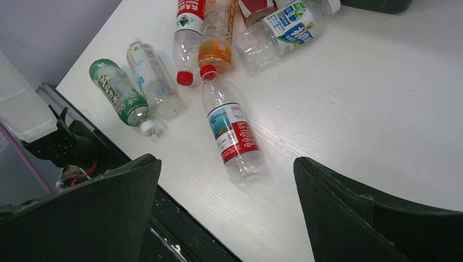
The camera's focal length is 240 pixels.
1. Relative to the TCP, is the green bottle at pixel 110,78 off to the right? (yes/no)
No.
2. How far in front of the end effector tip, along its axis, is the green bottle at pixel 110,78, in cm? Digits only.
31.6
